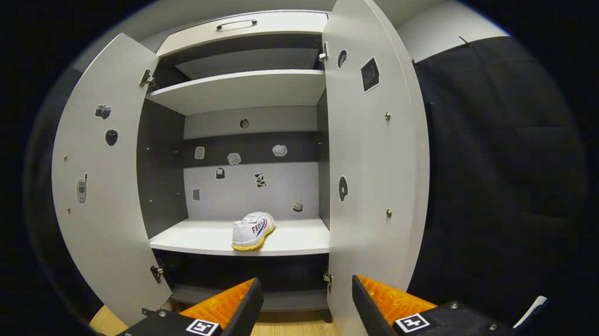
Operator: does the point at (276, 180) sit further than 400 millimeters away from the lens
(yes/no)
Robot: yes
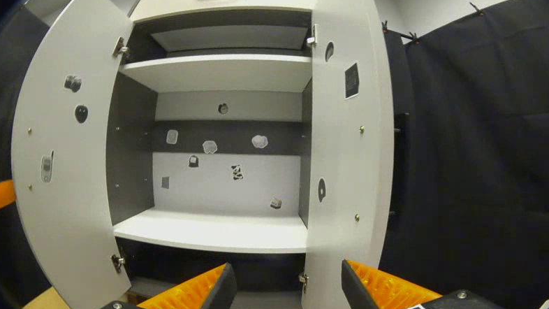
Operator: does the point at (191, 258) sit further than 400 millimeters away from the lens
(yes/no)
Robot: yes
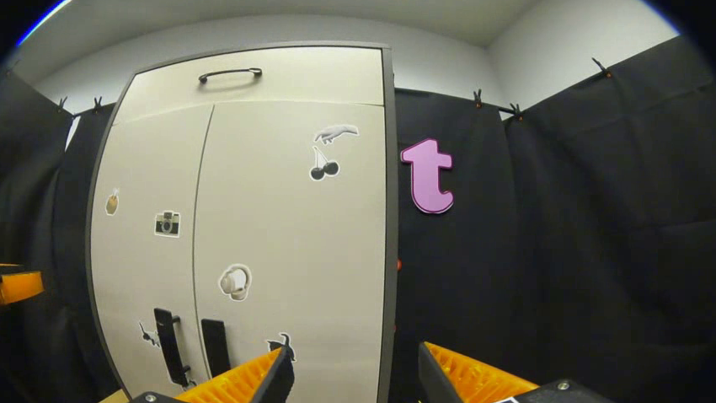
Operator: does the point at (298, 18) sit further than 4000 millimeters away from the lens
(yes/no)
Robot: no
